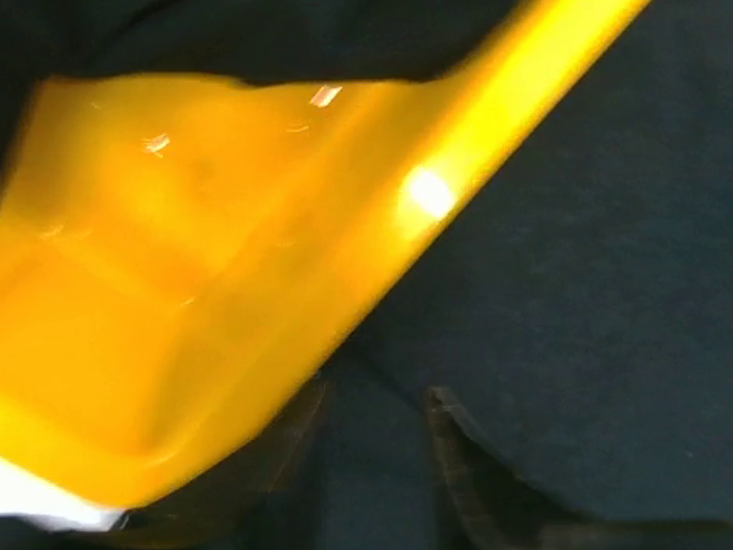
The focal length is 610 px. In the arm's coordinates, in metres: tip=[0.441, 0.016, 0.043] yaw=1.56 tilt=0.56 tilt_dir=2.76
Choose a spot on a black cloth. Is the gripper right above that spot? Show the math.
Black cloth: at (14, 3)
Where the gripper would land: (355, 347)
Gap right in the image ≈ -0.062 m
Gap up in the image ≈ 0.084 m
Image right, in the arm's axes = (cos(yaw), sin(yaw)) = (cos(1.56), sin(1.56)) = (0.011, 1.000)
Image up, in the arm's axes = (-sin(yaw), cos(yaw)) = (-1.000, 0.011)
Move = gap right × image right + gap up × image up = -0.062 × (0.011, 1.000) + 0.084 × (-1.000, 0.011) = (-0.085, -0.061) m
New position = tip + move = (0.441, 0.016) + (-0.085, -0.061) = (0.356, -0.045) m
Length of the move = √((-0.085)² + (-0.061)²) = 0.105 m
Lined up (within 0.02 m)? 0.105 ≥ 0.02, so no
